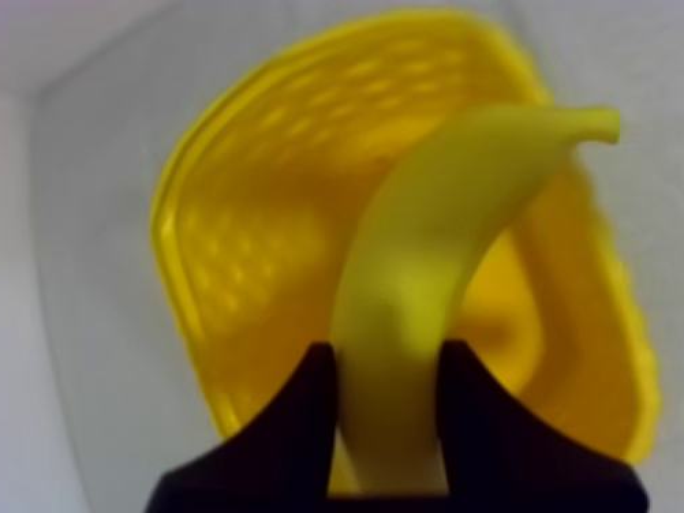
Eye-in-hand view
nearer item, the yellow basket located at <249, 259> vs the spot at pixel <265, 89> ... the spot at pixel <265, 89>
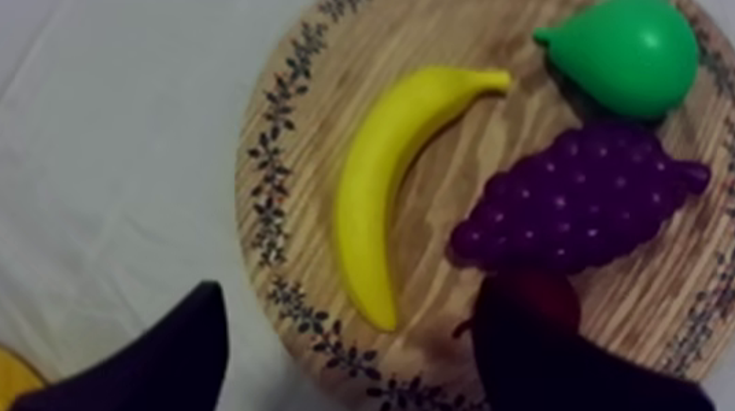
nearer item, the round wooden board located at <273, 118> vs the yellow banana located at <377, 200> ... the yellow banana
